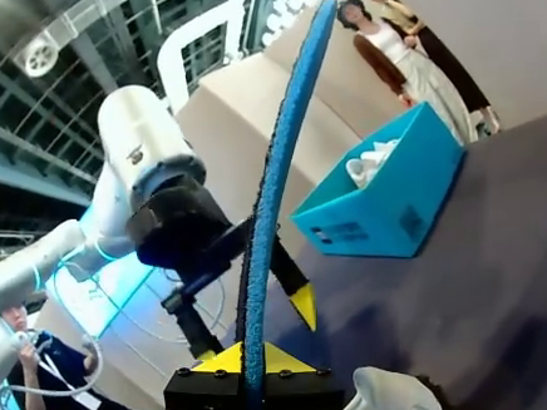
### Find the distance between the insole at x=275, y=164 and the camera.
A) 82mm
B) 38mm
A) 82mm

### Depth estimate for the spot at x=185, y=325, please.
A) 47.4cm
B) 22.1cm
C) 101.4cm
B) 22.1cm

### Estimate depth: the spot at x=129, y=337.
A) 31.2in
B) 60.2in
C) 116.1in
B) 60.2in

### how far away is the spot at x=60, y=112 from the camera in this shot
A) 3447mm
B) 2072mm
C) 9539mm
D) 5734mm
A) 3447mm

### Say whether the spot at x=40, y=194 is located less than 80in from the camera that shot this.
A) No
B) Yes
A) No

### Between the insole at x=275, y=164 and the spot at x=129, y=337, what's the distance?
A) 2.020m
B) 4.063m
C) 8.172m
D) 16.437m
A) 2.020m

